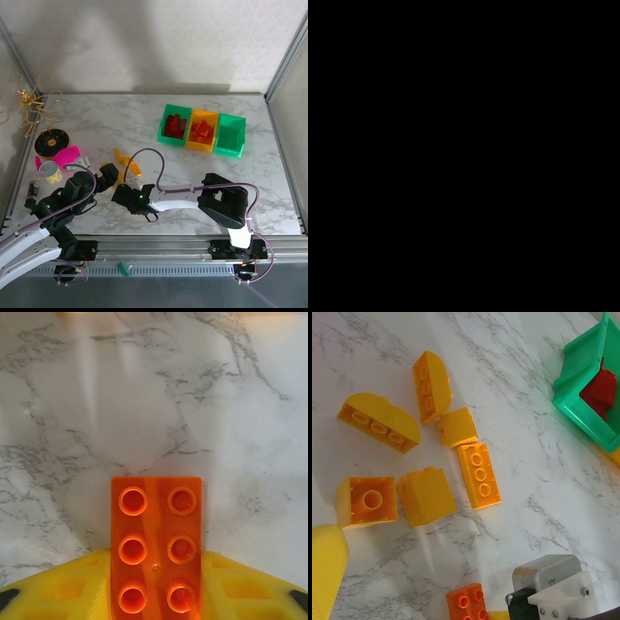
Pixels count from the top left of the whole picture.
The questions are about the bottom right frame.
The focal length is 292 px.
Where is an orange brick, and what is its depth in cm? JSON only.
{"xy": [469, 607], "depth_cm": 24.8}
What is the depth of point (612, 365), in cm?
50.1
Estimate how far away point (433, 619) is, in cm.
23.7
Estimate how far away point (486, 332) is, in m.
0.381
